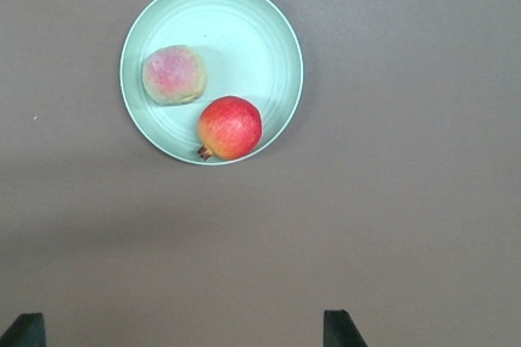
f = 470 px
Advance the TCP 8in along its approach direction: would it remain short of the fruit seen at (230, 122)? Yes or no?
Yes.
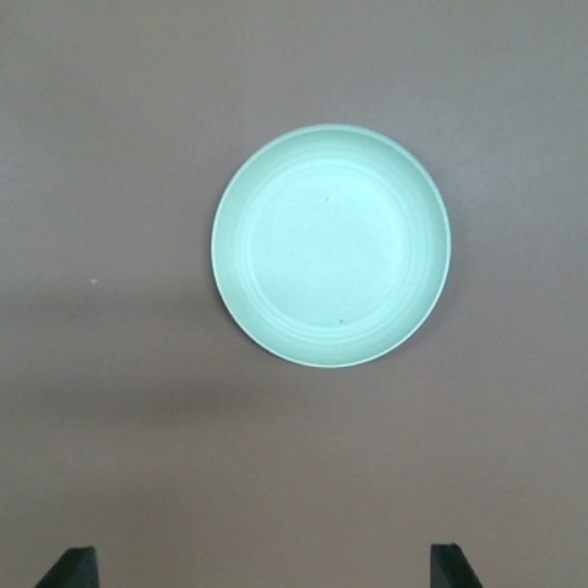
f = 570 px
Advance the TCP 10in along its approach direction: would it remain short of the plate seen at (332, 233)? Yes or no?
Yes.
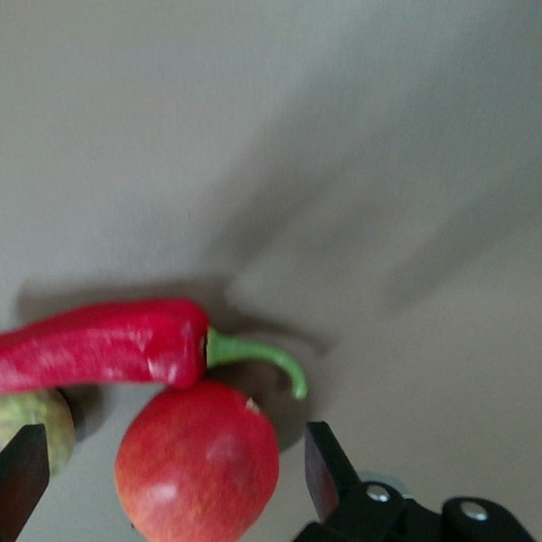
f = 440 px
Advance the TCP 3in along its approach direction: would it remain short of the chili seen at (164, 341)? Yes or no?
No.
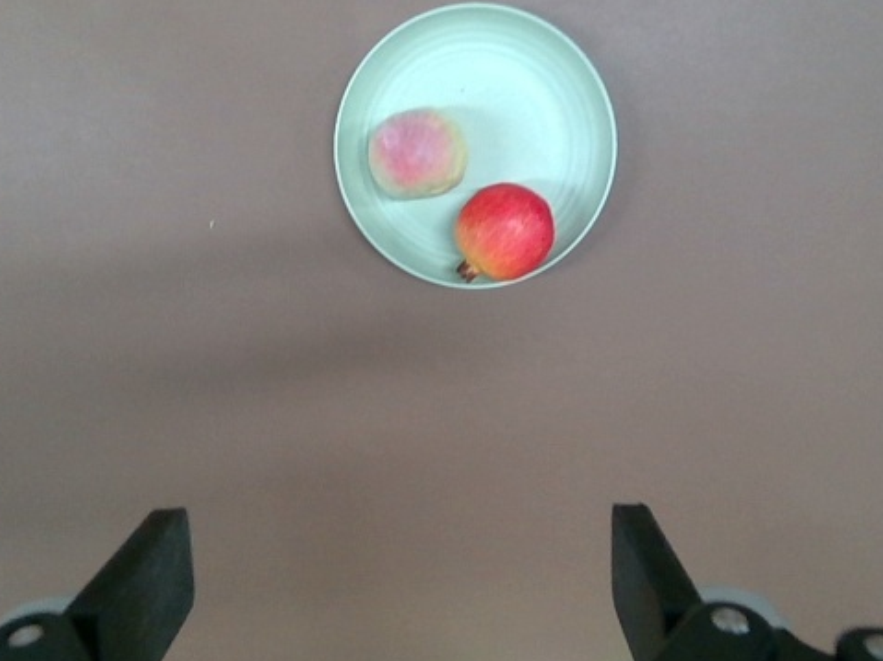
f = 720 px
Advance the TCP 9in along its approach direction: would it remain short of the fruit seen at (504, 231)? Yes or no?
Yes.
